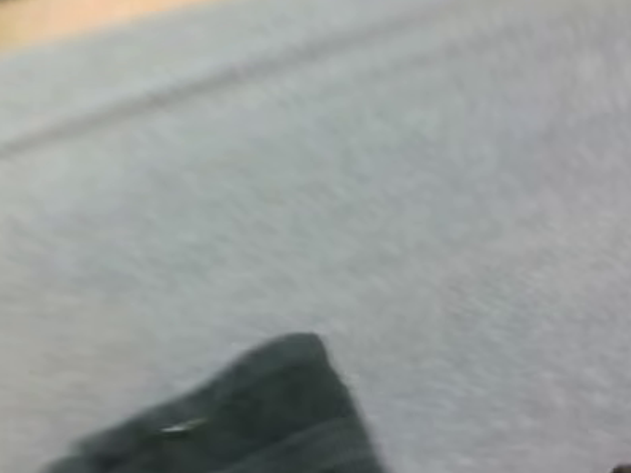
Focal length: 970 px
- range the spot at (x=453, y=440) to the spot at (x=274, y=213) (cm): 17.2
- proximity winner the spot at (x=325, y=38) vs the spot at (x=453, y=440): spot at (x=453, y=440)
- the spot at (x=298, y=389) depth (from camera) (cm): 43.4
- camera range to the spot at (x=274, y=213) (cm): 55.7
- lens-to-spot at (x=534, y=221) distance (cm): 53.1
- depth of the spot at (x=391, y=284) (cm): 52.1
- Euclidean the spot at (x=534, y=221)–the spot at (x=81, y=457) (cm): 26.7
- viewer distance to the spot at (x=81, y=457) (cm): 45.8
